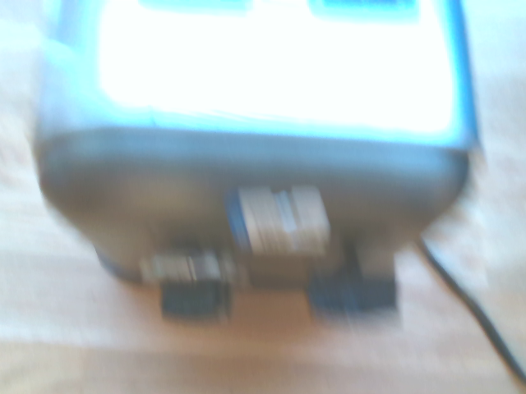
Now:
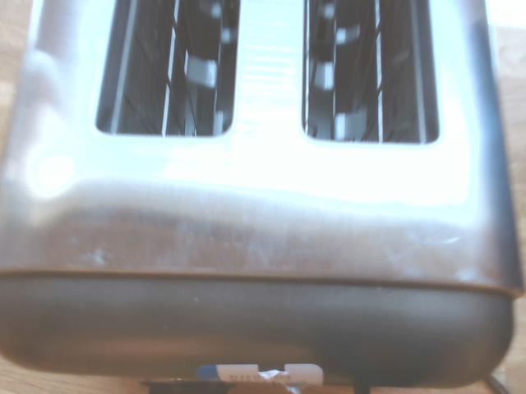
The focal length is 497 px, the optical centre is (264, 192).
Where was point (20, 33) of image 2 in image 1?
out of view
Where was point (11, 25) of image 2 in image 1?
out of view
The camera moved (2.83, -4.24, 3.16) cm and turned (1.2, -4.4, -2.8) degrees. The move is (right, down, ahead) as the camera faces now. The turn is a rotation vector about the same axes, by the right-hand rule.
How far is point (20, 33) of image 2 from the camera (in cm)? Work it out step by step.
In image 1: out of view, so can't triangulate
Estimated depth: about 34.5 cm
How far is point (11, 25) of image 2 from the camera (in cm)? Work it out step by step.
In image 1: out of view, so can't triangulate
Estimated depth: about 34.7 cm
